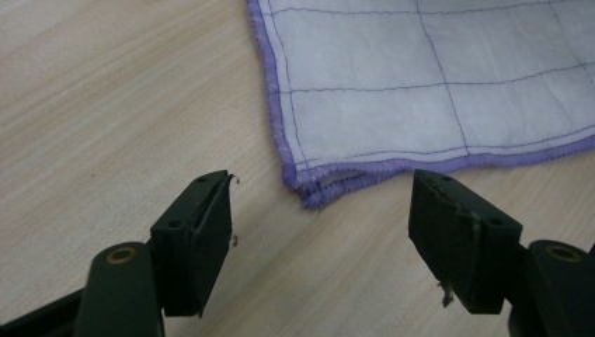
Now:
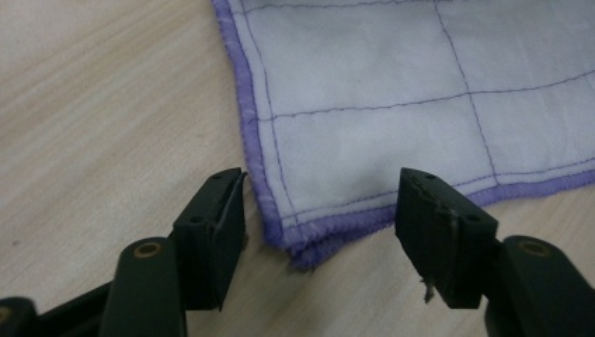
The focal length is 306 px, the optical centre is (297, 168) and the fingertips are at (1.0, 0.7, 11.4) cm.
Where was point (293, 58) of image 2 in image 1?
[308, 49]
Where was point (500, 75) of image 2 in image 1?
[471, 71]
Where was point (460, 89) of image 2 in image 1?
[439, 79]
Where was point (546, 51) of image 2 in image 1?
[509, 54]
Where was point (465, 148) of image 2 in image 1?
[442, 124]
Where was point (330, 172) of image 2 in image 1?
[334, 133]
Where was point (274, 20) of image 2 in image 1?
[294, 20]
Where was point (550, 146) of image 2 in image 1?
[512, 128]
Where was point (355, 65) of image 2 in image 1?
[355, 57]
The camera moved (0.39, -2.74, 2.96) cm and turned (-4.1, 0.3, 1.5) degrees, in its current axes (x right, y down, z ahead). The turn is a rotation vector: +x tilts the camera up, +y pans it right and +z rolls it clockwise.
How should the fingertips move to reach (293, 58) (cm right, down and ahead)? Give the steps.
Match in image 1: (308, 49)
Lens distortion: small
Corrected for the turn = (308, 49) rotated by (4.1, -0.3, -1.5) degrees = (303, 23)
Shift in y = 23 − 58 = -35 px
Pixels from centre = 23 − 168 = -145 px
Depth = (focal length × move down − pixels from centre × move ahead) ÷ shift = (306 × (-2.74) − (-145) × 2.96) ÷ (-35) = (-838.44 − (-429.2)) ÷ (-35) = -409.24 ÷ (-35) = 11.7 cm
Right of the camera = (x − centre x) × depth ÷ focal length = (293 − 297) × 11.7 ÷ 306 = -0.2 cm
Down from the camera = (y − centre y) × depth ÷ focal length = (58 − 168) × 11.7 ÷ 306 = -4.2 cm
From the fingertips = (right, down, depth) − fingertips = (-0.2, -4.2, 11.7) − (1.0, 0.7, 11.4) = (-1.2, -4.9, 0.3) cm
Between the fingers? no
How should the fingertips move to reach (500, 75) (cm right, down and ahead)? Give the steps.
Match in image 1: (471, 71)
Lens distortion: small
Corrected for the turn = (471, 71) rotated by (4.1, -0.3, -1.5) degrees = (470, 42)
Shift in y = 42 − 75 = -33 px
Pixels from centre = 42 − 168 = -126 px
Depth = (focal length × move down − pixels from centre × move ahead) ÷ shift = (306 × (-2.74) − (-126) × 2.96) ÷ (-33) = (-838.44 − (-372.96)) ÷ (-33) = -465.48 ÷ (-33) = 14.1 cm
Right of the camera ≈ 9.5 cm
Down from the camera ≈ -4.4 cm
From the fingertips = (right, down, depth) − fingertips = (9.5, -4.4, 14.1) − (1.0, 0.7, 11.4) = (8.5, -5.1, 2.7) cm
Between the fingers? no
